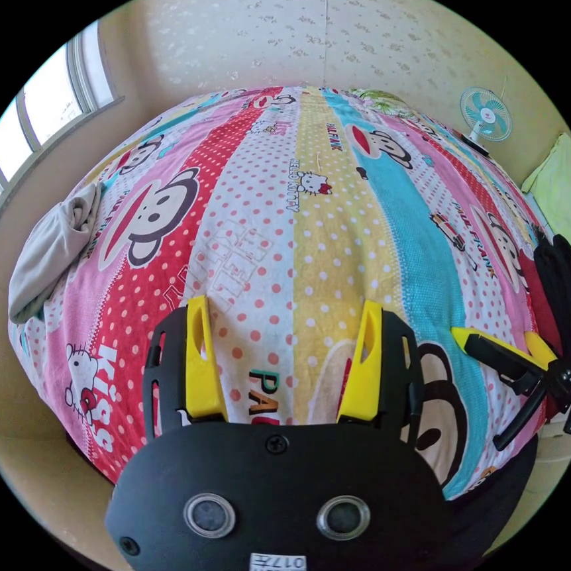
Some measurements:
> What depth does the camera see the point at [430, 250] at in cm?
16.6 centimeters
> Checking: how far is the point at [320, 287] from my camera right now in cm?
14.2 centimeters
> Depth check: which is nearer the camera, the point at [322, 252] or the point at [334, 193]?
the point at [322, 252]
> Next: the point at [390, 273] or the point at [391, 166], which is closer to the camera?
the point at [390, 273]
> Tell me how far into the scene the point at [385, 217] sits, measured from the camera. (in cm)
18.7 centimeters
